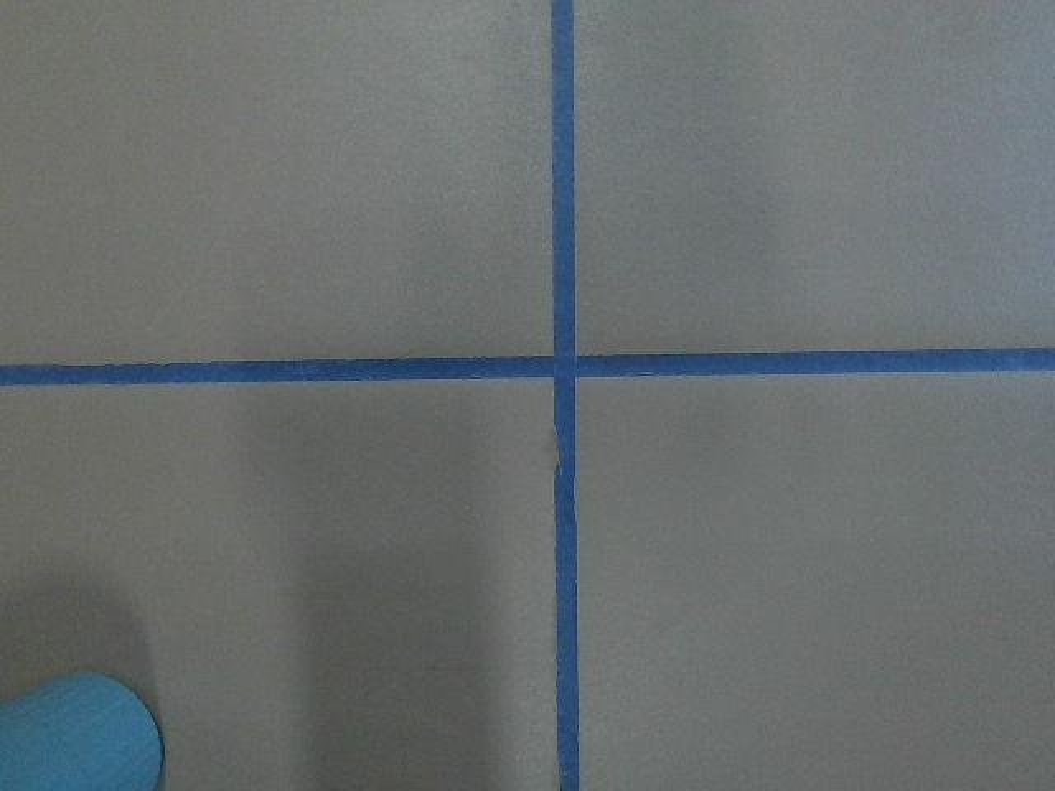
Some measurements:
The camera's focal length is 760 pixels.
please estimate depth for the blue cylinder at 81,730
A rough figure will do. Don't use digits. Thirty-two centimetres
